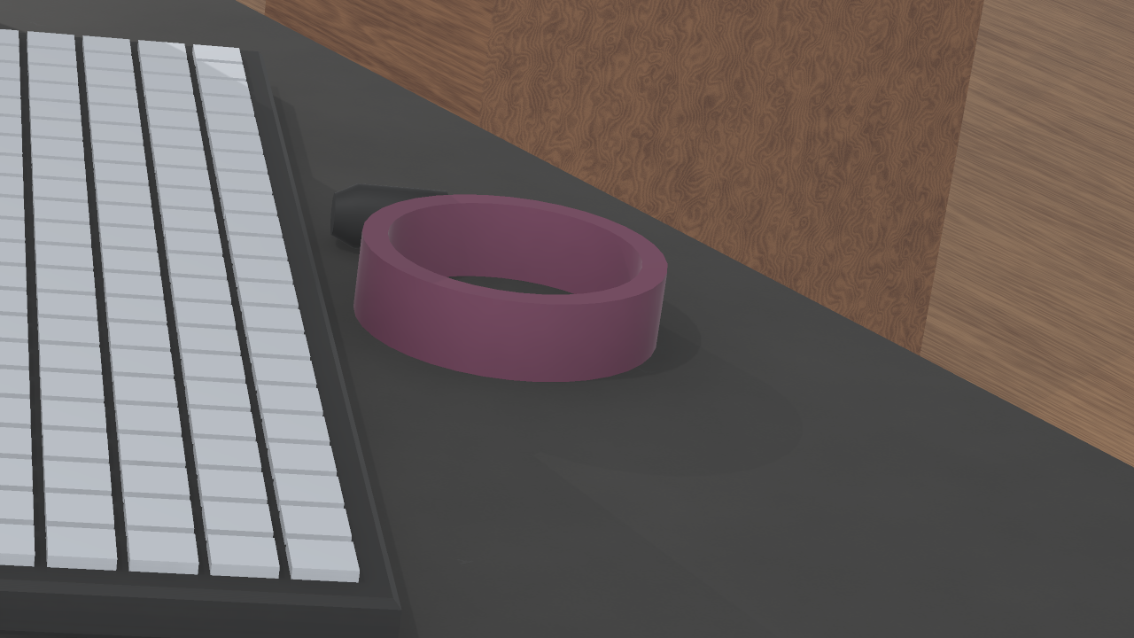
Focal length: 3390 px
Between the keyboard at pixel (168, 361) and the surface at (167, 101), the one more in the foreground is the keyboard at pixel (168, 361).
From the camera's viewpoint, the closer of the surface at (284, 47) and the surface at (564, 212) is the surface at (564, 212).
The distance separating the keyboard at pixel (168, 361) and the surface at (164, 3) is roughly 39.9 cm.
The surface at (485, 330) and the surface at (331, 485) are 13.2 cm apart.
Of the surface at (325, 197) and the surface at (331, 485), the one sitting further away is the surface at (325, 197).
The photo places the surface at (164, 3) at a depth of 128.0 cm.
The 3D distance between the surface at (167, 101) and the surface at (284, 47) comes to 13.9 cm.
